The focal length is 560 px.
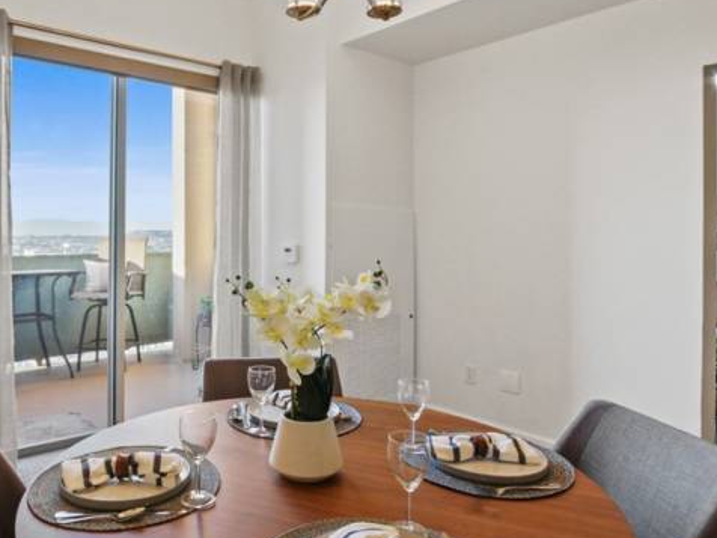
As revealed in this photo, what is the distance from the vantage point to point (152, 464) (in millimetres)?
1151

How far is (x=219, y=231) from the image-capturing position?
3.38m

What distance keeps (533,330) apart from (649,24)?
5.35 ft

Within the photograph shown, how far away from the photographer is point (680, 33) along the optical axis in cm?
281

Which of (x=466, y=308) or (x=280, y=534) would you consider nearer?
(x=280, y=534)

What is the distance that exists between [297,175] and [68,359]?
1.73 metres

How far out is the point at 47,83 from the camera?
9.10 feet

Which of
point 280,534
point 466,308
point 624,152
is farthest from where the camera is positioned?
point 466,308

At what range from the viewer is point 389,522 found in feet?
3.63

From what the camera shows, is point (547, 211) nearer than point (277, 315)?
No

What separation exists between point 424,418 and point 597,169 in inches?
76.8

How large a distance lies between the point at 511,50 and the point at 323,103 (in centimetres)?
111

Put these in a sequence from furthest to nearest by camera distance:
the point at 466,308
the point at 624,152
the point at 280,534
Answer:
the point at 466,308, the point at 624,152, the point at 280,534

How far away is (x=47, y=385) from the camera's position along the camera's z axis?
9.70 feet

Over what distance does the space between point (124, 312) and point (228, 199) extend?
0.93 m

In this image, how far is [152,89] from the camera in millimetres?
3201

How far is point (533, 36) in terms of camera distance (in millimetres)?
3240

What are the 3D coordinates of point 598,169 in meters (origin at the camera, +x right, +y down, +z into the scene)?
(1.20, -0.52, 3.08)

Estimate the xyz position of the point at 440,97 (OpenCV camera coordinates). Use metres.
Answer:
(0.50, -1.10, 3.64)

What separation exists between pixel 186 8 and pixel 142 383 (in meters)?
2.33

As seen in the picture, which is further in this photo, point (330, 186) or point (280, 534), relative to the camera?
point (330, 186)

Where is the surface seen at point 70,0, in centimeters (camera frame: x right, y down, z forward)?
(-155, -145, 271)

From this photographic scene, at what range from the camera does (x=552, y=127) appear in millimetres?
3229
